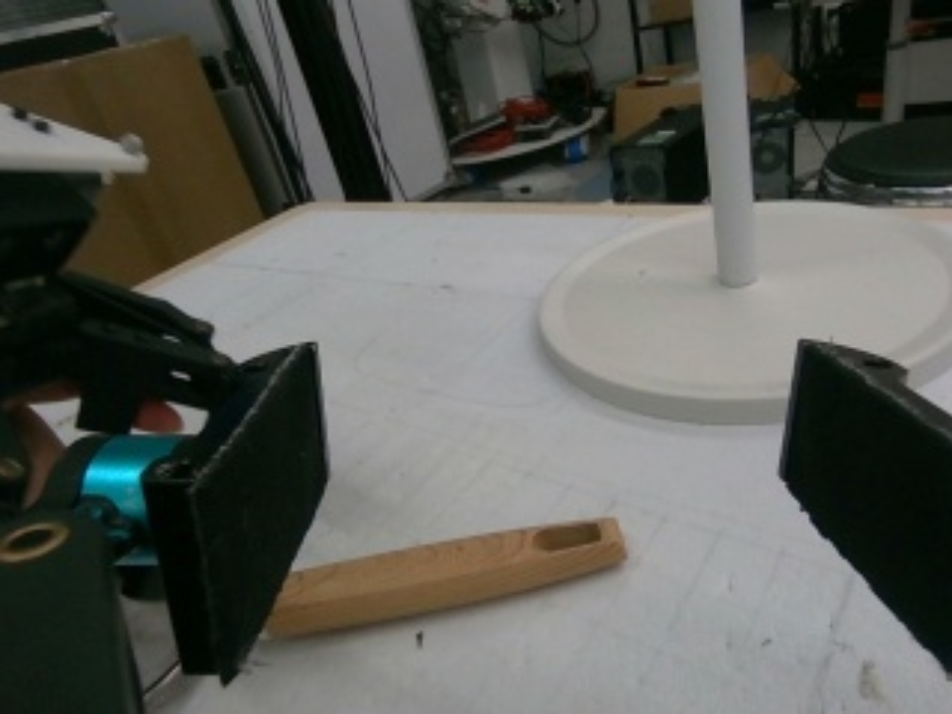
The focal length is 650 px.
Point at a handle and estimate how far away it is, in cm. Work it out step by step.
Location: (453, 572)
Endpoints: (436, 542), (450, 609)
Span in the image = √((450 - 436)² + (609 - 542)²) = 68 px
Actual span ≈ 2.1 cm
Distance = focal length · actual span / span in the image = 650 · 2.1 / 68 = 20.1 cm
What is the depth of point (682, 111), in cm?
183.1
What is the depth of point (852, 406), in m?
0.09
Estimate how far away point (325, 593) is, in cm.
20.4
